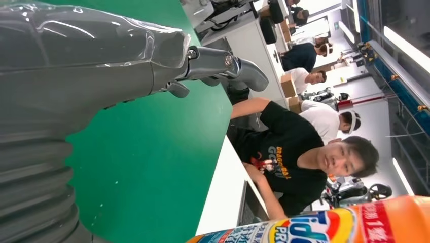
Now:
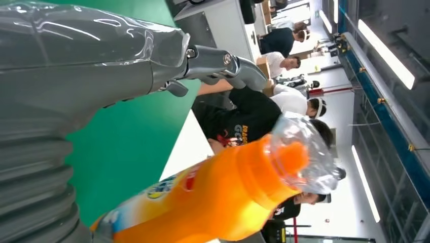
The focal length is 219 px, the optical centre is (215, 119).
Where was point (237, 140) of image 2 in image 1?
[271, 163]
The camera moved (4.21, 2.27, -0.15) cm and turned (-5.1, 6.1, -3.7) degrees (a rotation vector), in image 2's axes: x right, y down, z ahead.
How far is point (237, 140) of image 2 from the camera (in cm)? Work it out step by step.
In image 1: (271, 163)
Lens distortion: small
Without the rotation = (271, 163) rotated by (5.1, -6.1, 3.7) degrees = (244, 145)
Parallax in x = 244 − 237 = 7 px, too small to triangulate
Depth by eye ≈ 118.5 cm
